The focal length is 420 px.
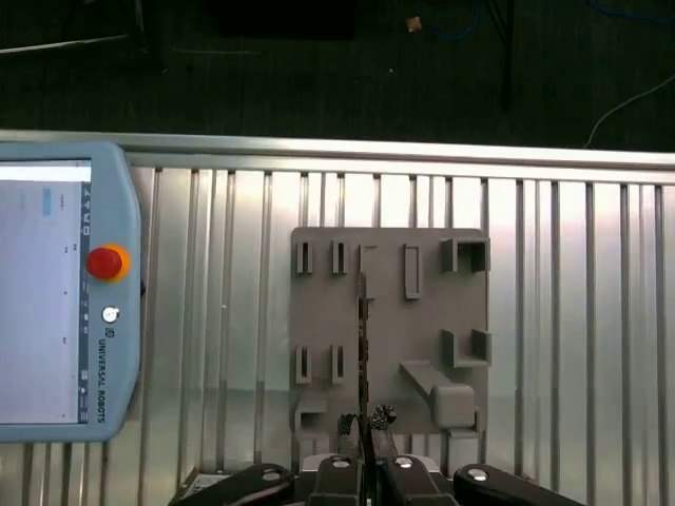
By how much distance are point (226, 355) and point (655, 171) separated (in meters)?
0.520

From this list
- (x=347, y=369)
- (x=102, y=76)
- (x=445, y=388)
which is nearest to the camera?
(x=445, y=388)

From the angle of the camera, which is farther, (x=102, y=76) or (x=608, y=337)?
(x=102, y=76)

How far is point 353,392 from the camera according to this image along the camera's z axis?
43.8cm

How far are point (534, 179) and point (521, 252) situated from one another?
0.083 m

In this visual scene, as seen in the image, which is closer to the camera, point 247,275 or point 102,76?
point 247,275

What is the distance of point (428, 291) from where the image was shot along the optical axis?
1.454ft

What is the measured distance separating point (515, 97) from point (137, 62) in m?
1.163

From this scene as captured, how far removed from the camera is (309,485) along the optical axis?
106 millimetres

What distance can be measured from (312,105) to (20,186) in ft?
3.157

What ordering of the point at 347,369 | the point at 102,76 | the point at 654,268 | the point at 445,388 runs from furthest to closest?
1. the point at 102,76
2. the point at 654,268
3. the point at 347,369
4. the point at 445,388

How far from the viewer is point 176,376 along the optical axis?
438mm

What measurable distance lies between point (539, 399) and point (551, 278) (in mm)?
131

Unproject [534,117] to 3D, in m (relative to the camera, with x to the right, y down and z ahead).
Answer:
(0.615, -0.439, 1.287)

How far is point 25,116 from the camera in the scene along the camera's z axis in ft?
4.065

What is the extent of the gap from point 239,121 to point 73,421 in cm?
102.2

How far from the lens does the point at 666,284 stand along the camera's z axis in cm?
45.8

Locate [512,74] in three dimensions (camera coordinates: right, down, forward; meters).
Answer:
(0.549, -0.576, 1.292)

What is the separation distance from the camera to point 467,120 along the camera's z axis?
4.168ft

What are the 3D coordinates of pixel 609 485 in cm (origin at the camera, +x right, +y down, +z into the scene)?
(29.3, 24.4, 44.4)

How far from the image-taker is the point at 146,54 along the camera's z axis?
46.39 inches

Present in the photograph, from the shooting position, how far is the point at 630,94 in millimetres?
1323

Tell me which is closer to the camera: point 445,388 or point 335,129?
point 445,388
